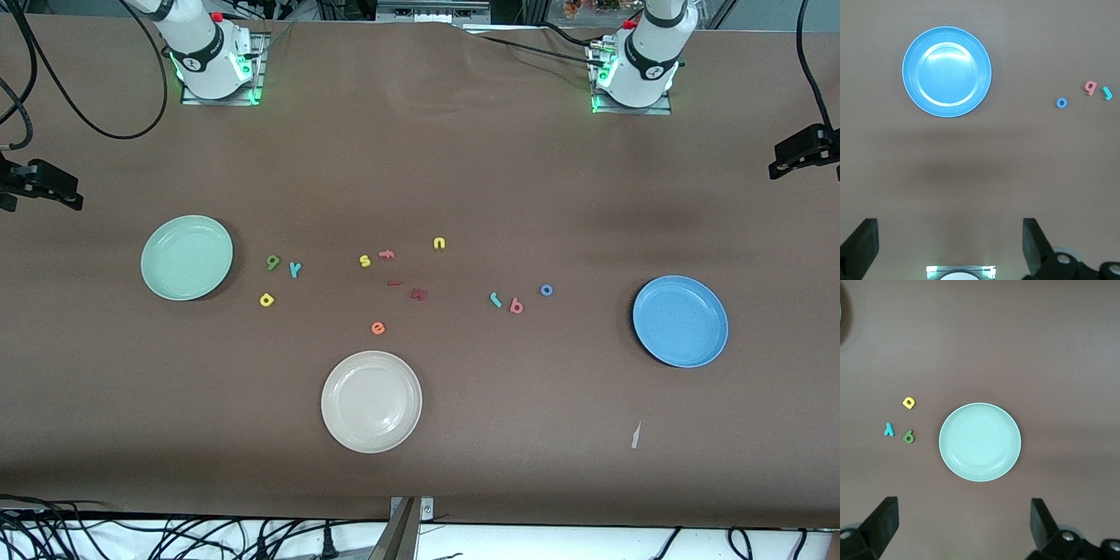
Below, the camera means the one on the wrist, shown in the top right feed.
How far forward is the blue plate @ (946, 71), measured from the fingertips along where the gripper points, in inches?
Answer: Approximately 16 in
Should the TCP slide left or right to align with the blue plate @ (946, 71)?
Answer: Left
